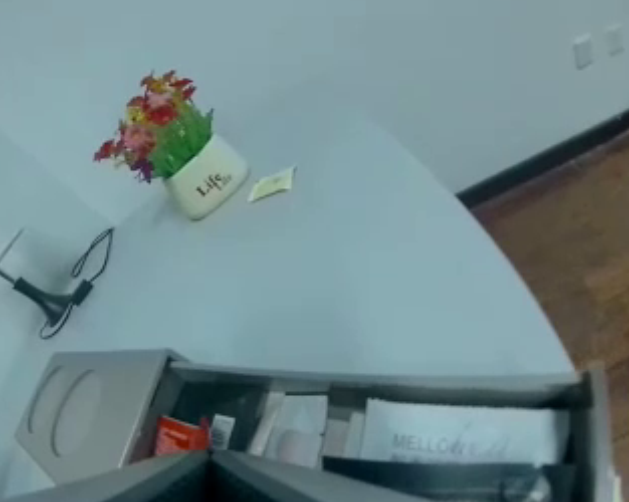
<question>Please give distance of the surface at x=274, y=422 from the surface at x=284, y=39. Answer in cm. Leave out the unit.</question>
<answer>82.0</answer>
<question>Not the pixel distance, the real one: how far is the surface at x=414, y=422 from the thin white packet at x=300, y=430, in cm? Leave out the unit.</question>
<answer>5.6</answer>
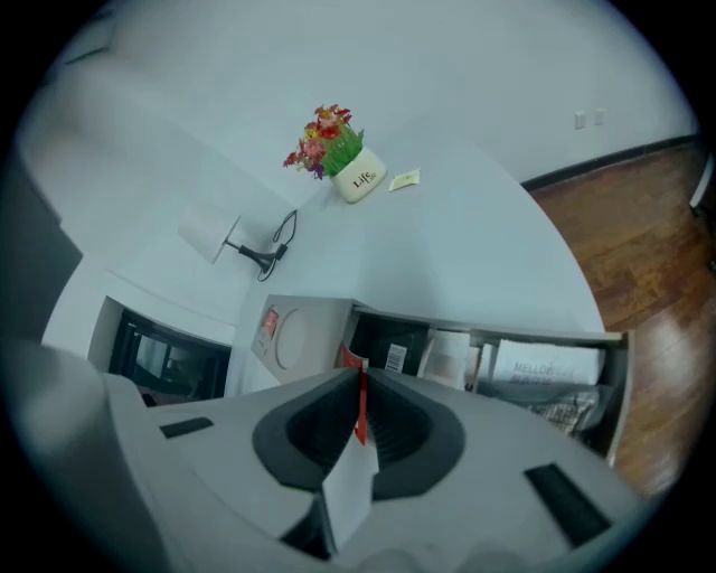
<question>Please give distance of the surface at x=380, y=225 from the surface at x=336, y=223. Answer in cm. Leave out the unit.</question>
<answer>15.6</answer>
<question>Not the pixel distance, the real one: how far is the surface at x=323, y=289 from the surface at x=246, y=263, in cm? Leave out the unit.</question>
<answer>76.4</answer>
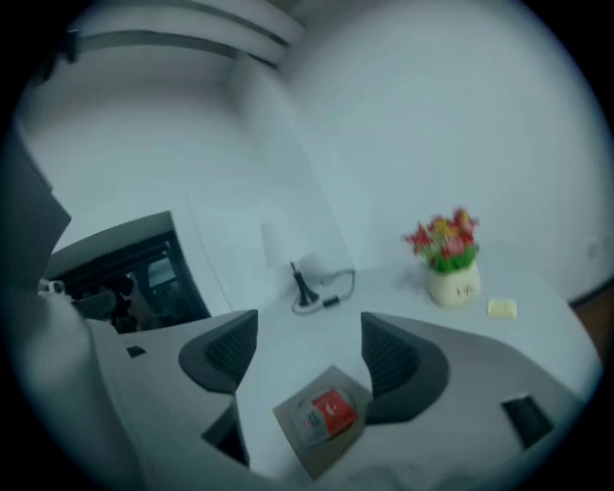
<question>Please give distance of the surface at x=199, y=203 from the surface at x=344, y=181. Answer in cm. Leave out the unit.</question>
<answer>77.8</answer>
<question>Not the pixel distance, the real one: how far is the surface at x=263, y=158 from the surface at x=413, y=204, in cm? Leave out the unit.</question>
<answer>92.2</answer>
